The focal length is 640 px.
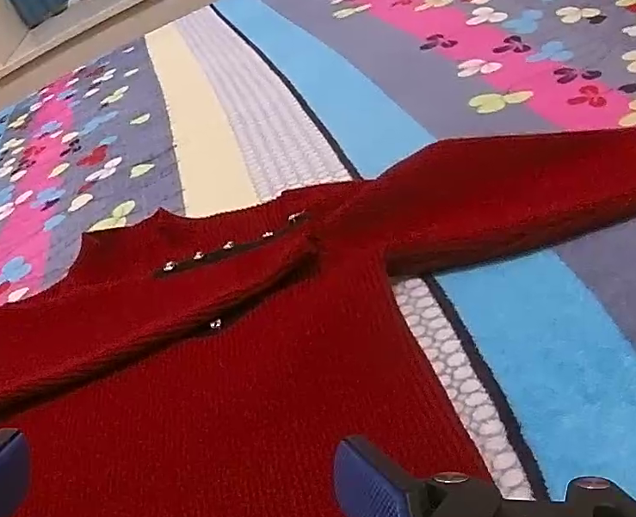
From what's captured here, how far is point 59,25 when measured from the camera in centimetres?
222.3

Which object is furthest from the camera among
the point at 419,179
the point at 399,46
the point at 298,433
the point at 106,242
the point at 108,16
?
the point at 108,16

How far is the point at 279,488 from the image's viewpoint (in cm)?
40.0

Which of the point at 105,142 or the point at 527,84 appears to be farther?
the point at 105,142

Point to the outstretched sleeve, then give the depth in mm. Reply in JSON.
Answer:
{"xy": [577, 188], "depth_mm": 532}

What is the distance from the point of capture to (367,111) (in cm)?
81.7

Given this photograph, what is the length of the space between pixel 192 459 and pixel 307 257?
0.691 feet

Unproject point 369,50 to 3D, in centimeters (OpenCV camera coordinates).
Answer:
(9.1, -33.0, 99.6)

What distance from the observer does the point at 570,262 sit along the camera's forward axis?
0.489 meters

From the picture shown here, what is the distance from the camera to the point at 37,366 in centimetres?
57.7

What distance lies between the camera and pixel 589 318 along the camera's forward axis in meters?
0.440

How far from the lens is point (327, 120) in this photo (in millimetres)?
837

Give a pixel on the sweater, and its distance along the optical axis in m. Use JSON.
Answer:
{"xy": [213, 404], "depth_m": 0.477}

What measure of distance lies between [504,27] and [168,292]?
661 millimetres

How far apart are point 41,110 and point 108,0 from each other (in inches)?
40.23

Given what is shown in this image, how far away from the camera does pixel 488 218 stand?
21.11 inches

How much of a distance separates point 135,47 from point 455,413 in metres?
1.429

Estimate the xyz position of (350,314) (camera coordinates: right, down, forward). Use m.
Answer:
(0.025, 0.042, 0.491)

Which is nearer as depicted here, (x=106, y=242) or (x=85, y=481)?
(x=85, y=481)
